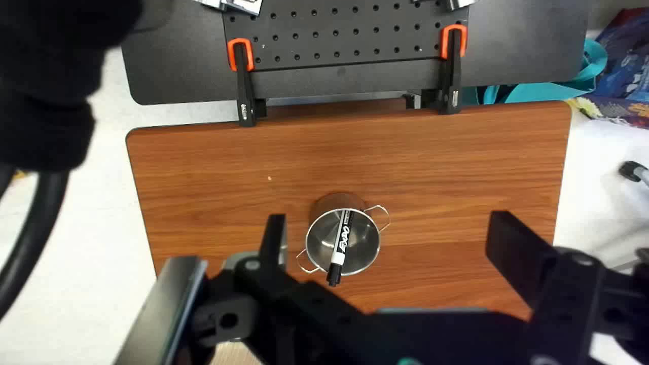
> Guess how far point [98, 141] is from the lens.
Roughly 1253 millimeters.
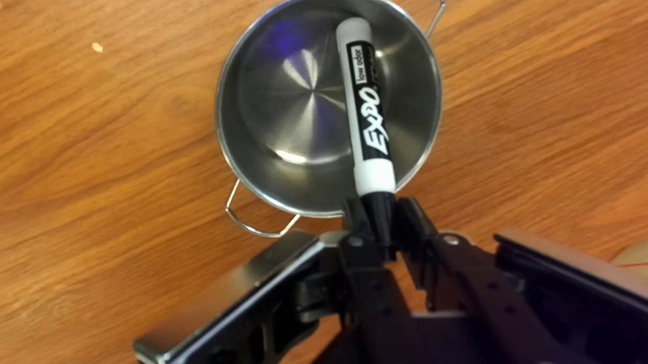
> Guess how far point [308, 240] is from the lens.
Roughly 126 millimeters.
